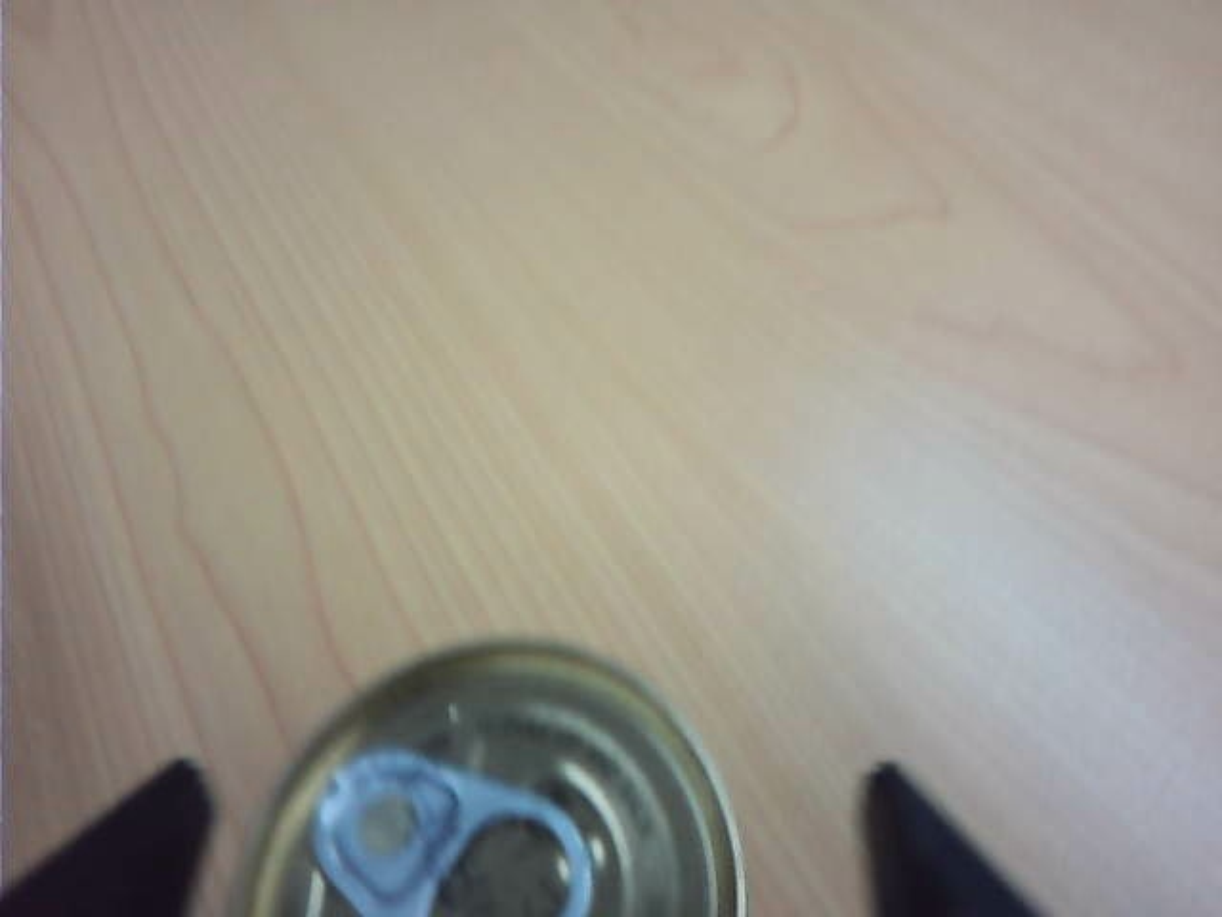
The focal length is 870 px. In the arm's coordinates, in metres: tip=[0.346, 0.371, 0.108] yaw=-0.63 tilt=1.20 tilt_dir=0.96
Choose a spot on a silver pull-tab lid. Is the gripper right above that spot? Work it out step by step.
Silver pull-tab lid: at (506, 805)
Where the gripper would land: (573, 878)
Gap right in the picture ~ -0.011 m
Gap up in the picture ~ 0.010 m
Picture right, in the arm's axes = (cos(yaw), sin(yaw)) = (cos(-0.63), sin(-0.63)) = (0.808, -0.589)
Picture up, in the arm's axes = (-sin(yaw), cos(yaw)) = (0.589, 0.808)
Move = gap right * picture right + gap up * picture up = -0.011 * (0.808, -0.589) + 0.010 * (0.589, 0.808) = (-0.003, 0.015) m
Goal = tip + move = (0.346, 0.371) + (-0.003, 0.015) = (0.343, 0.386) m
Length of the move = sqrt((-0.003)**2 + 0.015**2) = 0.015 m
Lined up (within 0.02 m)? 0.015 < 0.02, so yes
